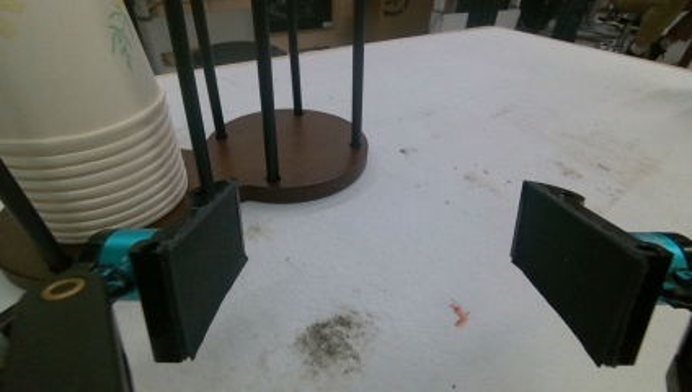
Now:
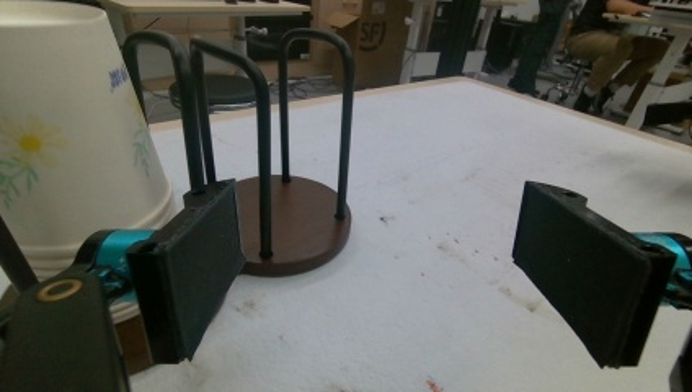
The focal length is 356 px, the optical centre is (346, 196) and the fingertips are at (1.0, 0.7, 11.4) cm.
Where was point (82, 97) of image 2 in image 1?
out of view
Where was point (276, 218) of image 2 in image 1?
[286, 147]
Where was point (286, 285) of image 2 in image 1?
[295, 210]
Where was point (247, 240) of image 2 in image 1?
[252, 167]
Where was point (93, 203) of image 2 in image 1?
[68, 90]
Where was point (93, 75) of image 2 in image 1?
out of view
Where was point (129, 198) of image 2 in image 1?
[108, 87]
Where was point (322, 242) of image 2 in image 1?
[335, 169]
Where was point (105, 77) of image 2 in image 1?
out of view
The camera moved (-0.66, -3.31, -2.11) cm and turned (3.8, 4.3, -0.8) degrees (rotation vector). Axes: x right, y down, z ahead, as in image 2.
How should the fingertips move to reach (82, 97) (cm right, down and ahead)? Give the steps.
Same point in image 1: out of view, so can't triangulate
Depth ≈ 12.3 cm
Right of the camera = (x - centre x) * depth / focal length = (82 - 346) * 12.3 / 356 = -9.1 cm
Down from the camera = (y - centre y) * depth / focal length = (97 - 196) * 12.3 / 356 = -3.4 cm
Offset = (right, down, depth) - fingertips = (-9.1, -3.4, 12.3) - (1.0, 0.7, 11.4) = (-10.1, -4.1, 0.9) cm
Between the fingers? no
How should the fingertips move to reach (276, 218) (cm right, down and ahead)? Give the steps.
Same point in image 1: (286, 147)
Lens distortion: small
Without the rotation = (286, 147) rotated by (-3.8, -4.3, 0.8) degrees = (259, 169)
Disparity in y = 169 - 218 = -49 px
Pixels from centre = 169 - 196 = -27 px
Depth = (focal length * move down - pixels from centre * move ahead) / disparity = (356 * (-3.31) - (-27) * (-2.11)) / (-49) = (-1178.36 - 56.97) / (-49) = -1235.33 / (-49) = 25.2 cm
Right of the camera = (x - centre x) * depth / focal length = (276 - 346) * 25.2 / 356 = -5.0 cm
Down from the camera = (y - centre y) * depth / focal length = (218 - 196) * 25.2 / 356 = 1.6 cm
Offset = (right, down, depth) - fingertips = (-5.0, 1.6, 25.2) - (1.0, 0.7, 11.4) = (-6.0, 0.9, 13.8) cm
Between the fingers? no
